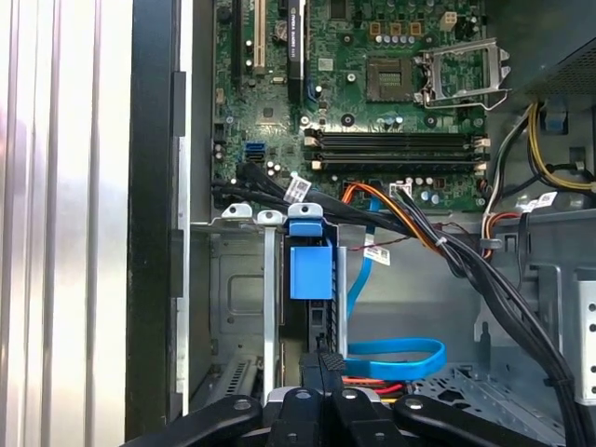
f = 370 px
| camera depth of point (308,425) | 10 centimeters |
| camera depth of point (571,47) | 24 centimeters |
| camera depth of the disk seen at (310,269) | 18 centimeters |
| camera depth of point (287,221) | 19 centimeters |
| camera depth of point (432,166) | 31 centimeters |
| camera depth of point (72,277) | 34 centimeters |
